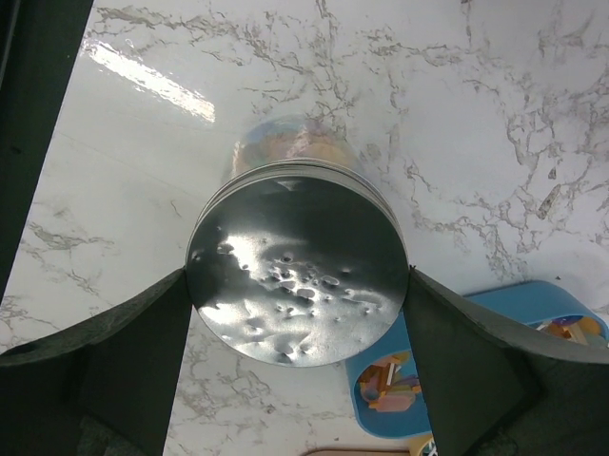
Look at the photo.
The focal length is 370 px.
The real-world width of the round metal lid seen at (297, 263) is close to 8.1 cm.
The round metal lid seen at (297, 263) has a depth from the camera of 13.4 cm.
